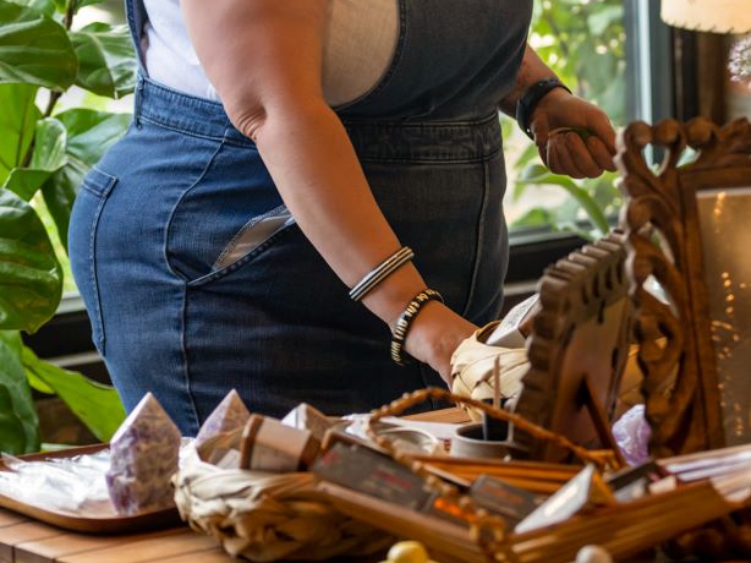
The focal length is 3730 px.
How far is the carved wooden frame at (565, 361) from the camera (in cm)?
264.3
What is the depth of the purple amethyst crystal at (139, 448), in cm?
272.3
